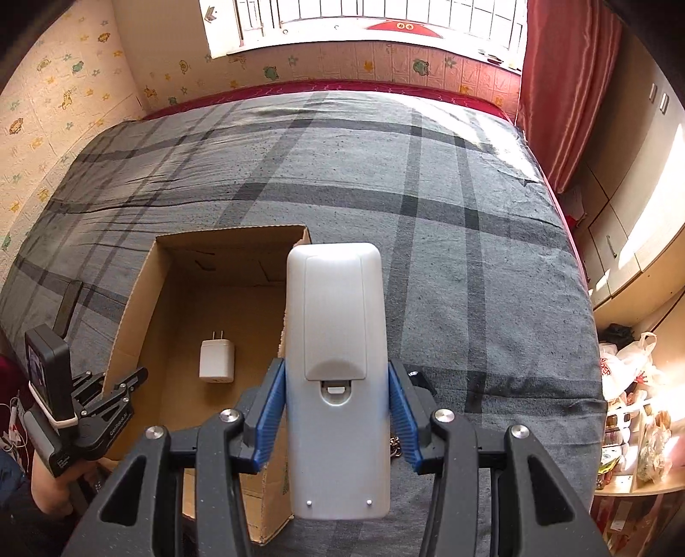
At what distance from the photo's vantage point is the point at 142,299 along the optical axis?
26.0 cm

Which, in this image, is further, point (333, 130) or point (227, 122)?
point (227, 122)

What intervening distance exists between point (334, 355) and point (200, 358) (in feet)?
0.96

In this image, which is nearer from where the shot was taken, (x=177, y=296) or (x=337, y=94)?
(x=177, y=296)

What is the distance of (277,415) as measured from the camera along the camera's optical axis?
0.299 feet

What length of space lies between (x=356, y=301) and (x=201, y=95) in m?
1.65

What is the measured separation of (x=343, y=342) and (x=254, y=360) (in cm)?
24.4

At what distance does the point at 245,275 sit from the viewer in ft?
1.14

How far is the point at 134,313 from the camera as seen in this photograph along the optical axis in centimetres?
24.7

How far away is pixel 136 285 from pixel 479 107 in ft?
4.02

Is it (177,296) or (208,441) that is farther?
(177,296)

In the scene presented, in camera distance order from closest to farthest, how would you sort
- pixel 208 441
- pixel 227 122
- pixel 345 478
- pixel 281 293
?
1. pixel 208 441
2. pixel 345 478
3. pixel 281 293
4. pixel 227 122

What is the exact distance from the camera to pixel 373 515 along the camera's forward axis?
0.09 m

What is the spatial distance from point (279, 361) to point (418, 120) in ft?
2.42

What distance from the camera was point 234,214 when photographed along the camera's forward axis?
0.45 m

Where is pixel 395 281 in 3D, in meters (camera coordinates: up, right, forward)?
(0.022, 0.080, 0.361)

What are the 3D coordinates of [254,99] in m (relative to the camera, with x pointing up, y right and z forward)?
(0.715, -0.302, 0.723)

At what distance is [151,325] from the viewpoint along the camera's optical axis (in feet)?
0.91

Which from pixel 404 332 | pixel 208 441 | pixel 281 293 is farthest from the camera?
pixel 281 293

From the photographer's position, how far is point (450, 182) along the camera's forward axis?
0.46 meters

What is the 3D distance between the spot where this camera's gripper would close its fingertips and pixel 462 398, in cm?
22.3

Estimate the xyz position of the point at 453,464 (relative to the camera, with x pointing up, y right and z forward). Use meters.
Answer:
(-0.044, 0.030, 0.054)

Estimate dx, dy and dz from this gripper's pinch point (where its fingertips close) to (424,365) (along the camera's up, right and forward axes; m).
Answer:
(-0.046, 0.104, 0.172)

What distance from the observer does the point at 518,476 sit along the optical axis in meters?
0.05

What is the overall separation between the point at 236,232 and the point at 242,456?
0.26 m

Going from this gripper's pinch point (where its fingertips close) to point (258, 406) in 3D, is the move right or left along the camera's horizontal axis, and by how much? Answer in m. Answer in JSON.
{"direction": "left", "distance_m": 0.028}

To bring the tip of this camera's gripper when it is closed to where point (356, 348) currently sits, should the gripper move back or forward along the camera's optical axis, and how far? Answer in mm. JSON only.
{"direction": "back", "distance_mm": 24}
